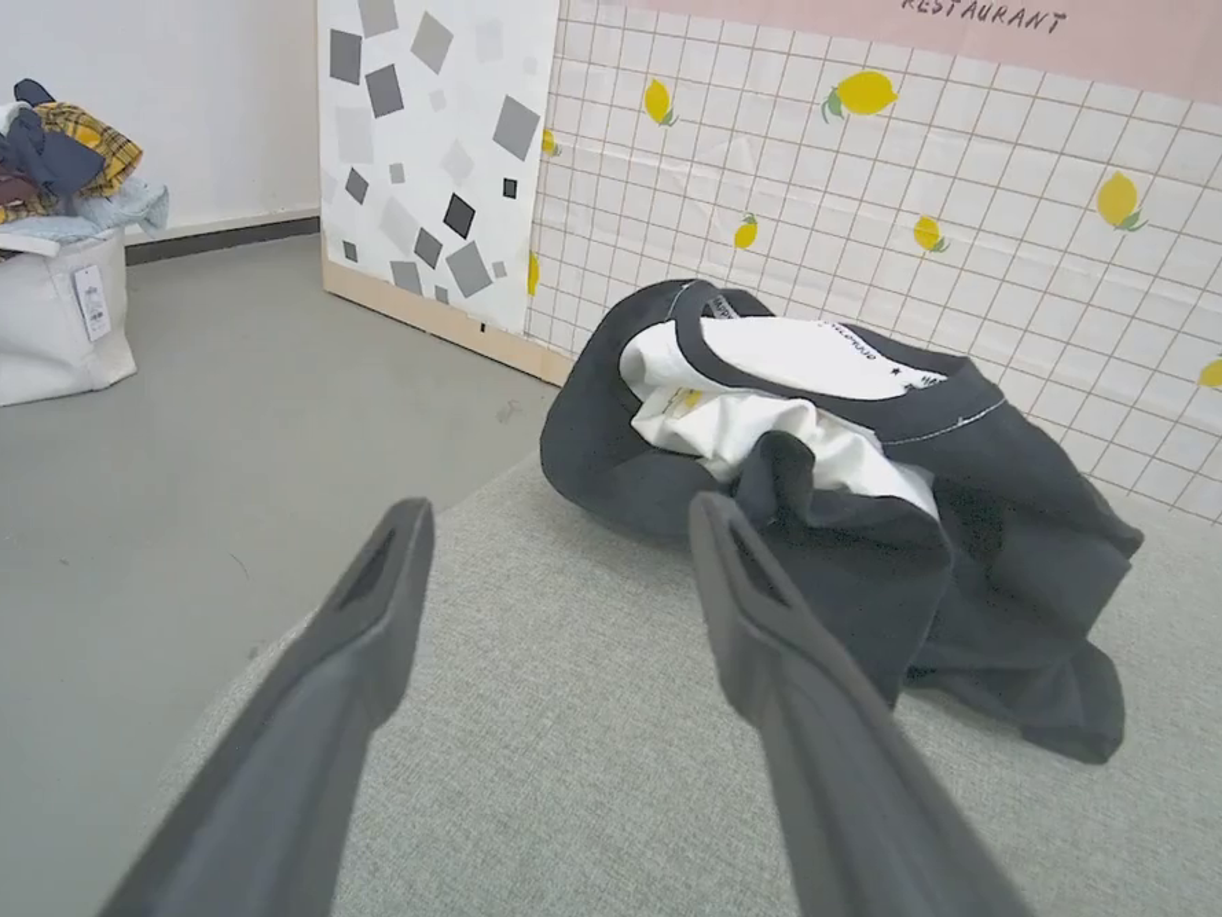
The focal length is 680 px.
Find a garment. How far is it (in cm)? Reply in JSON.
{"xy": [961, 595], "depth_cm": 27.6}
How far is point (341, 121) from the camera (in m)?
1.349
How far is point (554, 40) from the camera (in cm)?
104.6
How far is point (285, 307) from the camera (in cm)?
153.6
